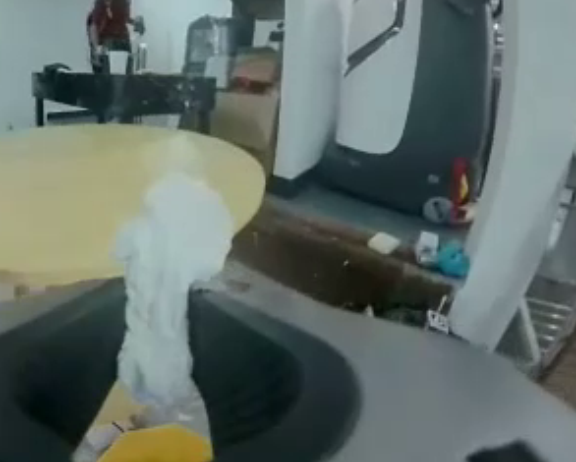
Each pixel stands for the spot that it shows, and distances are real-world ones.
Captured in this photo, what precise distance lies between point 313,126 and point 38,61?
9.416 ft

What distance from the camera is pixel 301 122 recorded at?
136.3 centimetres

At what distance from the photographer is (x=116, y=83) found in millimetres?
766

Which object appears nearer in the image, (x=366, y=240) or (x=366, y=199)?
(x=366, y=240)

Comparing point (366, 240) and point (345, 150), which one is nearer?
point (366, 240)

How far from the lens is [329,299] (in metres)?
1.296

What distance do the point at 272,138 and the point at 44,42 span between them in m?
2.802

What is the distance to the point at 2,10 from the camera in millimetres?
1375

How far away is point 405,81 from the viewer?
1269 millimetres

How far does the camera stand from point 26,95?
2.004 meters

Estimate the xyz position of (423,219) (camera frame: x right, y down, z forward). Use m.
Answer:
(0.607, -0.029, 1.441)

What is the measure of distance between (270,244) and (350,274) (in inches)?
13.60

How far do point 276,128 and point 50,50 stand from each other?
2.773m

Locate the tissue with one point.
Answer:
(166, 282)

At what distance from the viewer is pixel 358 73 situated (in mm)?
1366

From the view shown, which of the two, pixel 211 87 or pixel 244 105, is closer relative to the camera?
pixel 211 87

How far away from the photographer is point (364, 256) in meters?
1.174

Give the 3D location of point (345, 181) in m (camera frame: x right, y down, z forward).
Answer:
(0.283, -0.229, 1.551)
